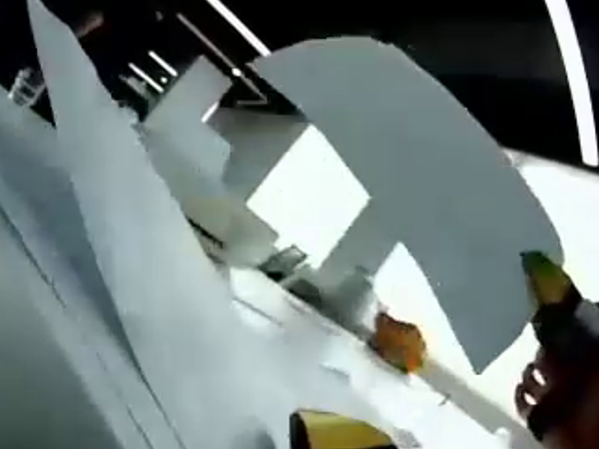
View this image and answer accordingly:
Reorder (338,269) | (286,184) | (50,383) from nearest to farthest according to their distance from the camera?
(50,383), (338,269), (286,184)

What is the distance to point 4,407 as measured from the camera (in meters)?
0.098

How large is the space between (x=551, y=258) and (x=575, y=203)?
8.936 ft

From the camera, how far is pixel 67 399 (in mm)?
131

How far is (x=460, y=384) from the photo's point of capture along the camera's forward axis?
2.217 metres

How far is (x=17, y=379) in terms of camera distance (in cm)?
11.6

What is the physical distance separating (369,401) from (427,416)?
1.222ft

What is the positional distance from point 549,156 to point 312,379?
3024 millimetres

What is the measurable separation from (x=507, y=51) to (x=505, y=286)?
8.704 feet

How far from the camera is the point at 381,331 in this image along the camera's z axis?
5.683ft

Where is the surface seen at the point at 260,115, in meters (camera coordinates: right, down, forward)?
(-0.594, -1.708, 5.988)

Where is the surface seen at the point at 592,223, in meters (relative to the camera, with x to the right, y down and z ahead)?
(2.036, -0.012, 2.150)

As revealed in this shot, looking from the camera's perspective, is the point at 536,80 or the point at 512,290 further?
the point at 536,80

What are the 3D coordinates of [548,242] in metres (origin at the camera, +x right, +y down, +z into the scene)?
(0.208, 0.014, 0.279)

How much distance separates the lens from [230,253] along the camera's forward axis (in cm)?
96.7

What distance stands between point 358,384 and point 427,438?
0.161 m

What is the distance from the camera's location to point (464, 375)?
2.239 meters

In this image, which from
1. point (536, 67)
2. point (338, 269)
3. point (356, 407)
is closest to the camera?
point (356, 407)

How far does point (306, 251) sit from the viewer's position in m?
3.754

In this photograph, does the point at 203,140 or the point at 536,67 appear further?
the point at 536,67

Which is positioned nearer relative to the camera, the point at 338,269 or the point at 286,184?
the point at 338,269

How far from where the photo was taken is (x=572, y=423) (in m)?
0.252

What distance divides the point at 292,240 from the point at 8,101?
11.077 feet
